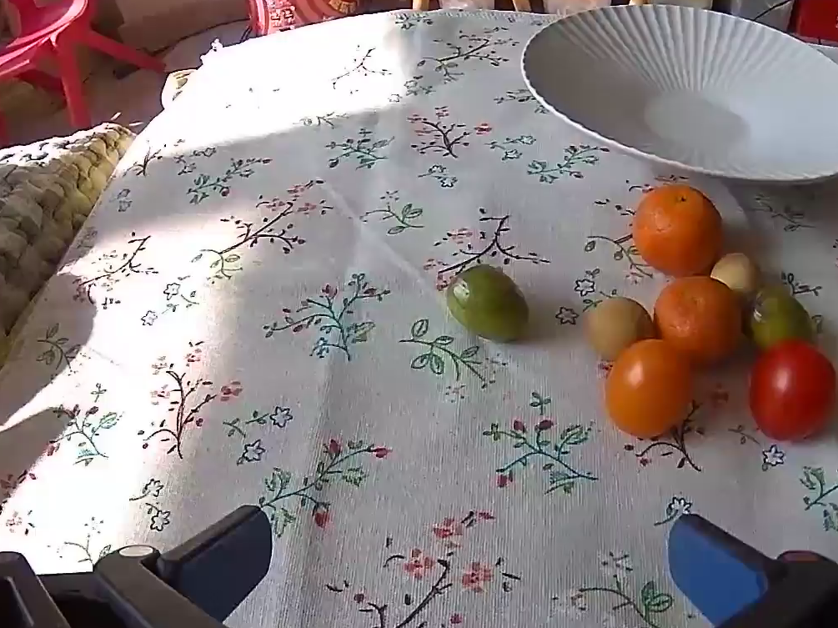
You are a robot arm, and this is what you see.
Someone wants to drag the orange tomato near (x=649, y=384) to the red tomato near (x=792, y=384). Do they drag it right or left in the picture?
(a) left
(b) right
b
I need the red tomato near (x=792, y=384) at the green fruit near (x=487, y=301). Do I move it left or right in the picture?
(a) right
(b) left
b
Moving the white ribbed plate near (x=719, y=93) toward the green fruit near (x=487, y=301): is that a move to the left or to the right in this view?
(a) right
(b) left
b
